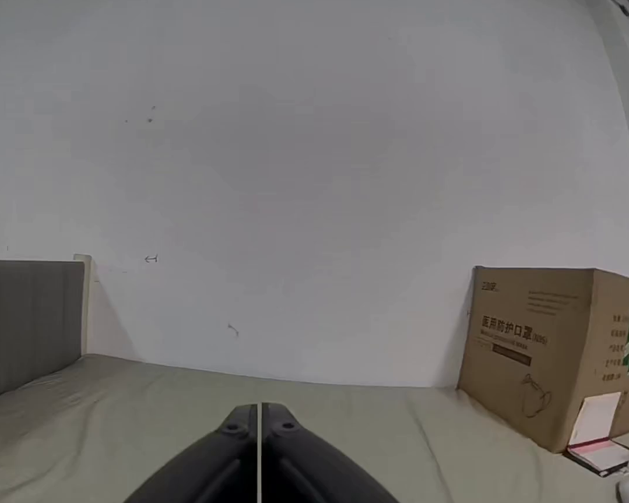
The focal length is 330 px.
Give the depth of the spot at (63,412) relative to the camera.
55.9 centimeters
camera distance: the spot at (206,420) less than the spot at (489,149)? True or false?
true
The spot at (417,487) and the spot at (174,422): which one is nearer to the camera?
the spot at (417,487)
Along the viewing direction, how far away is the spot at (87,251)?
107.1 centimeters
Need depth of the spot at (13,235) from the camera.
101.6 centimeters
